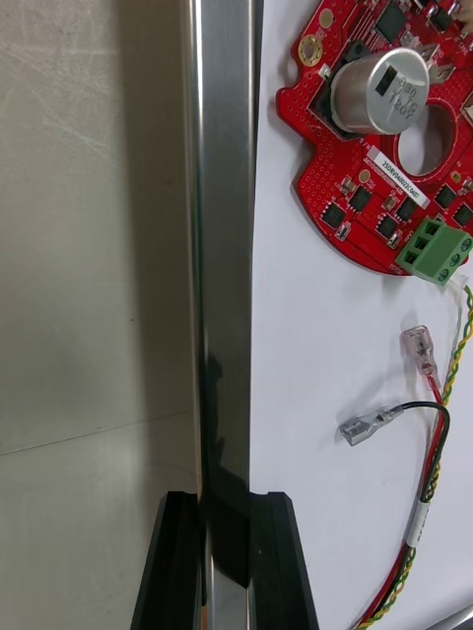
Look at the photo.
[INFO] Euclidean distance the board at (365, 187) to the point at (124, 253): 6.7 centimeters
[INFO] real distance the point at (373, 545) to the point at (350, 292): 12.3 centimeters
[INFO] camera-to-point at (124, 253) distance: 9.6 centimeters
[INFO] depth reading for the board at (365, 187): 10.6 centimeters
[INFO] range delta the point at (373, 545) minus the point at (99, 298): 7.5 centimeters
